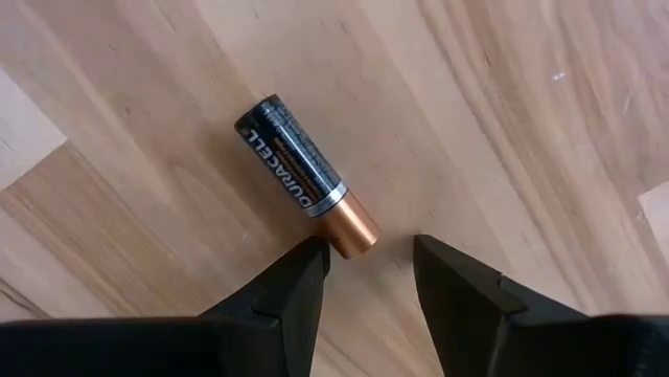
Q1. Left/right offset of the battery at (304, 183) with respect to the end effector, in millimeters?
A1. 20 millimeters to the left.

